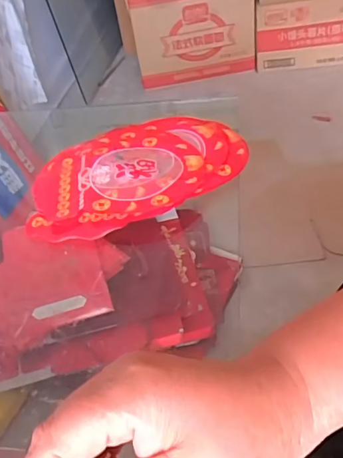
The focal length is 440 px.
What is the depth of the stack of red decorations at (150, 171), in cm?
54.1
